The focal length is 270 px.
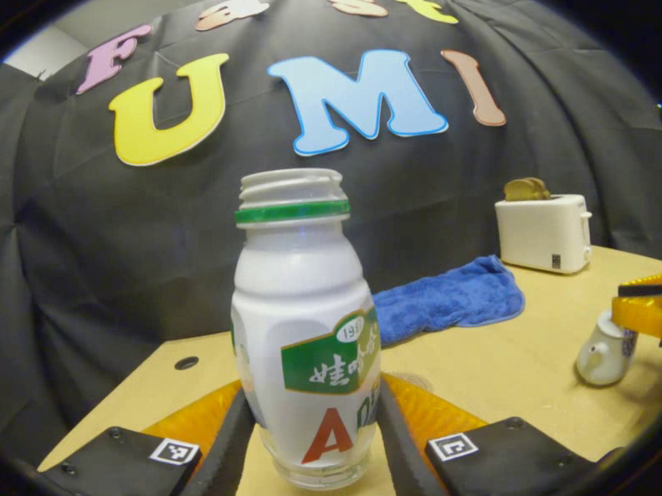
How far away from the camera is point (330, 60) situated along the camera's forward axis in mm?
463

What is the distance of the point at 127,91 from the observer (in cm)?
42.7

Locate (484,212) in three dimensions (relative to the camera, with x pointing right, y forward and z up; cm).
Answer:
(35.4, 53.8, 9.7)

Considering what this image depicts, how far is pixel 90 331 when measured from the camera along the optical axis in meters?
0.460

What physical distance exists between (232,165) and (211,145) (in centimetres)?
7.1

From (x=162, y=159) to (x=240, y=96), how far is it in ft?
0.742

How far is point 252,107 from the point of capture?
0.472m

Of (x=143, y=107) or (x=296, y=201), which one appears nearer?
(x=296, y=201)

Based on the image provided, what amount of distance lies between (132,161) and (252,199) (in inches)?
23.16

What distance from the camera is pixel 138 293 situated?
0.478 meters

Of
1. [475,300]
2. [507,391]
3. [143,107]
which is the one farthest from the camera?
[143,107]

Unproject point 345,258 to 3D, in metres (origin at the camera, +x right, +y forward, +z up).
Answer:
(0.005, 0.087, -0.004)

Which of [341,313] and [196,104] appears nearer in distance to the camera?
[341,313]

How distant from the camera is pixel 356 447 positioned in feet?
0.288

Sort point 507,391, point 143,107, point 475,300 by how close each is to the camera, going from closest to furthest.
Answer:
1. point 507,391
2. point 475,300
3. point 143,107

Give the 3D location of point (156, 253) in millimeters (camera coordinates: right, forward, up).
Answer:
(-366, 477, -10)

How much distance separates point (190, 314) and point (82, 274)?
0.342 m

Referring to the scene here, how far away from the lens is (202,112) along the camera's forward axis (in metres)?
0.458

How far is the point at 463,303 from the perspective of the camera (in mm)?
357

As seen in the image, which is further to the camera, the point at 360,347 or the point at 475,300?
the point at 475,300

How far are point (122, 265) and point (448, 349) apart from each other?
2.124 feet

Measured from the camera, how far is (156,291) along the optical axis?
0.484 meters

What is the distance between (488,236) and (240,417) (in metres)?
0.622
